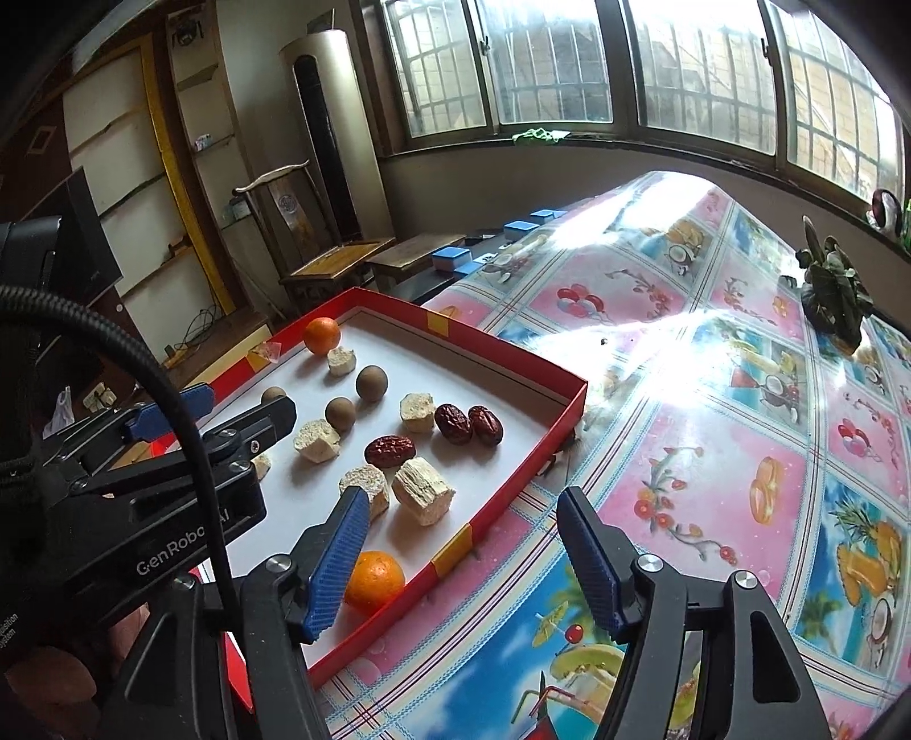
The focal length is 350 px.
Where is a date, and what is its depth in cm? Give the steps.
Pixel: (390, 451)
Edges: (365, 457), (415, 445)
Size in the image = √((415 − 365)² + (457 − 445)²) = 51 px
Real size ≈ 3.1 cm
Depth = focal length × real size ÷ size in the image = 350 × 3.1 ÷ 51 = 21.3 cm
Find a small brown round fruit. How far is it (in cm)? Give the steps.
Pixel: (371, 383)
Edges: (364, 399), (380, 367)
Size in the image = √((380 − 364)² + (399 − 367)²) = 36 px
Real size ≈ 2.6 cm
Depth = focal length × real size ÷ size in the image = 350 × 2.6 ÷ 36 = 25.3 cm
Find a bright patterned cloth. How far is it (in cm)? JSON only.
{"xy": [732, 443], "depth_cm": 18.4}
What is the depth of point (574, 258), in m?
0.33
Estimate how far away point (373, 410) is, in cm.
24.9
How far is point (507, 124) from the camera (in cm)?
123.1
